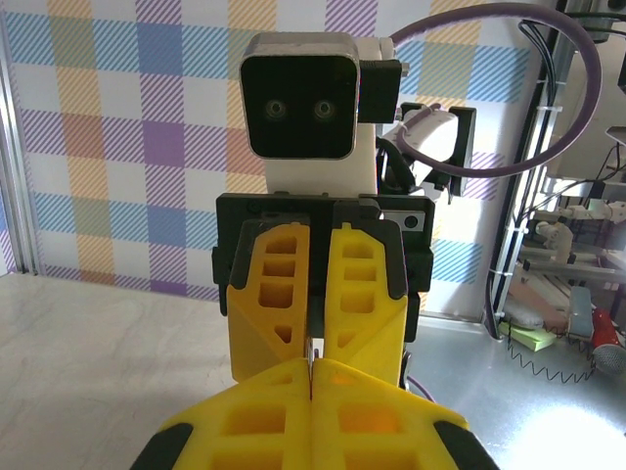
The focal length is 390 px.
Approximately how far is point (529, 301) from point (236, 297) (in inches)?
34.30

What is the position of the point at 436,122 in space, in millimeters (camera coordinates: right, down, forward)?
(149, -130, 440)

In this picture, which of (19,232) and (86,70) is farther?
(19,232)

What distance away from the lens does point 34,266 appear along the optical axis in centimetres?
88.3

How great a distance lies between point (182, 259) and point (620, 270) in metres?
1.185

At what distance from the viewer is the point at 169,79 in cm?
73.2

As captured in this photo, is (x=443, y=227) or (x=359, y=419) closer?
(x=359, y=419)

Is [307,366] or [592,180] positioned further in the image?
[592,180]

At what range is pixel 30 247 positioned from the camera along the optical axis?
0.866 metres

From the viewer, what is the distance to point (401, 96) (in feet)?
2.241

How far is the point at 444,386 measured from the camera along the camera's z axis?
58.9 centimetres

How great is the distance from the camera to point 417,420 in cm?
6.4

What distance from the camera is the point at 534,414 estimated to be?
0.545m

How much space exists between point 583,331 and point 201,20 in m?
0.918

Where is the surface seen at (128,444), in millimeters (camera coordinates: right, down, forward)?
(-211, 245, 449)

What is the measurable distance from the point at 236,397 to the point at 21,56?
95.7 centimetres

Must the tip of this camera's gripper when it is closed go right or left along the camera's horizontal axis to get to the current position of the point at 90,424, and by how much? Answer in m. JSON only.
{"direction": "left", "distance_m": 0.269}

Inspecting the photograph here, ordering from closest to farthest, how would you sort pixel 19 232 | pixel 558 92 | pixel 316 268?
pixel 316 268 < pixel 558 92 < pixel 19 232

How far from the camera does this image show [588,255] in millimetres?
1159

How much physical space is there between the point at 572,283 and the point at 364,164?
116.1 centimetres

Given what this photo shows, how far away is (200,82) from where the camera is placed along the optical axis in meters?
0.726

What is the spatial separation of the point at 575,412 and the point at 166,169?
2.701 feet

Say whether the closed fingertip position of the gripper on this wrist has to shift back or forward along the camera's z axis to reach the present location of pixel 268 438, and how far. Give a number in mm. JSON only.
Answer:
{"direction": "back", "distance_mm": 32}

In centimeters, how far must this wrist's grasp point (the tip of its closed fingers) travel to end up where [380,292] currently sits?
3.8

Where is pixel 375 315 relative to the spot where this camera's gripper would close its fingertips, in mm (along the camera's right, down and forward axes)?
(19, -12, 18)

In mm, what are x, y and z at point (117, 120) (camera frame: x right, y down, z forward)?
(-384, -234, 771)

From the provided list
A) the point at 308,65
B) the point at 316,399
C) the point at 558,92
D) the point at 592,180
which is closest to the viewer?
the point at 316,399
